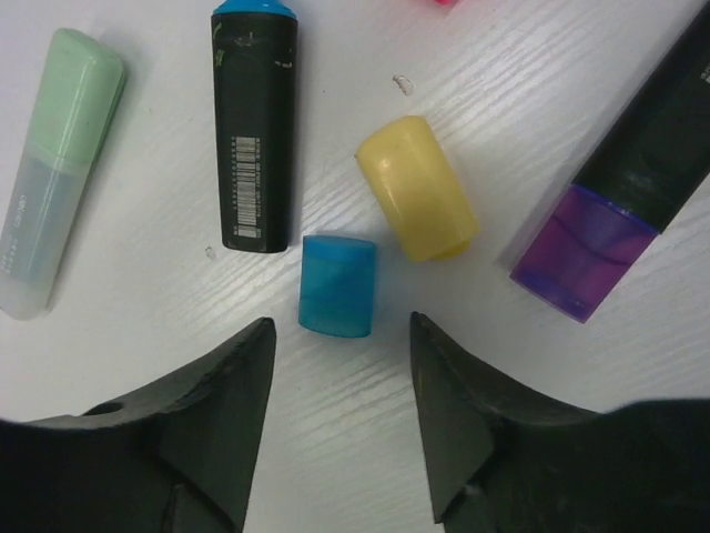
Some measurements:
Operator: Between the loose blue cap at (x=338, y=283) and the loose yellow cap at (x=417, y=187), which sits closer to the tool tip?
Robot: Closer one's the loose blue cap.
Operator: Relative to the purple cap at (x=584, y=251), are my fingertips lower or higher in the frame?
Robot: In the frame, the fingertips appear lower than the purple cap at (x=584, y=251).
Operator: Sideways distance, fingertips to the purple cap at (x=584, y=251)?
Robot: My estimate is 7 centimeters to the right.
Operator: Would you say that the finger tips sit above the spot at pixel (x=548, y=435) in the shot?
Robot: Yes.
